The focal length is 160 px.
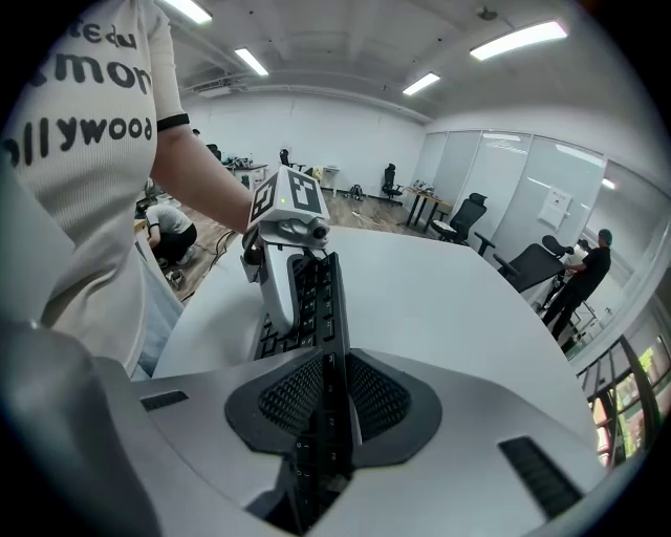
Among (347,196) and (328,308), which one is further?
(347,196)

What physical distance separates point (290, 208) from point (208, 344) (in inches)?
8.79

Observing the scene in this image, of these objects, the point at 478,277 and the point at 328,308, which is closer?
the point at 328,308

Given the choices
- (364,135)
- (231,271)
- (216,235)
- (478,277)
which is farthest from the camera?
(364,135)

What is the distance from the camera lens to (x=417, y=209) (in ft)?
12.602

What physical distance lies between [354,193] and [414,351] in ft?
15.853

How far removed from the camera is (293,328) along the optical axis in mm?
150

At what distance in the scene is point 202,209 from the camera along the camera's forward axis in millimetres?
178

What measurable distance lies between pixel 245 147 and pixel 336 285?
18.378ft

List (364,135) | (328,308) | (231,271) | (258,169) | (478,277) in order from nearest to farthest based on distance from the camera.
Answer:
1. (328,308)
2. (231,271)
3. (478,277)
4. (258,169)
5. (364,135)

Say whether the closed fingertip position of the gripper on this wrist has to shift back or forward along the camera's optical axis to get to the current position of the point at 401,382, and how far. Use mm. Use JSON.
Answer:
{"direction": "back", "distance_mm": 37}

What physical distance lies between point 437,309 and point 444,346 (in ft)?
0.311

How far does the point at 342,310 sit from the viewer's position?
0.446 ft

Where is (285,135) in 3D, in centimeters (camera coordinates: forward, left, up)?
(350.1, 142.6, 379.9)

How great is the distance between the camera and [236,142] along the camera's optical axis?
3369mm

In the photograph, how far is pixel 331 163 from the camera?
406.6cm

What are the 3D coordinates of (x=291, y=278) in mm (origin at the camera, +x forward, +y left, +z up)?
(170, 49, -7)

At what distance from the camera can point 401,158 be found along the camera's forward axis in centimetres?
405.8

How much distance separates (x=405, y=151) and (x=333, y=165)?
223.9cm

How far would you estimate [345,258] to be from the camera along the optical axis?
0.416m

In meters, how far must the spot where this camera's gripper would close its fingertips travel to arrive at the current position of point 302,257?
0.123

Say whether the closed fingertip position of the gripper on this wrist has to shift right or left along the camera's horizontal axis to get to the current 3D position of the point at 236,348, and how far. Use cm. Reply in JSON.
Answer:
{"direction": "left", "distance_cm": 13.5}

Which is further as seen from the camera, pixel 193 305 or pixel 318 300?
pixel 193 305

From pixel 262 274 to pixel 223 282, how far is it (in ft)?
0.575

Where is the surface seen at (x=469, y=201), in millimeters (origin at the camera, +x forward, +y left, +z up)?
(2068, -2211, 1174)

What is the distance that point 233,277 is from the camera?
28.8 centimetres

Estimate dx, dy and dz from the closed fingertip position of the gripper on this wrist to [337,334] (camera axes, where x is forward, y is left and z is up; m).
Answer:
(0.016, -0.007, 0.003)
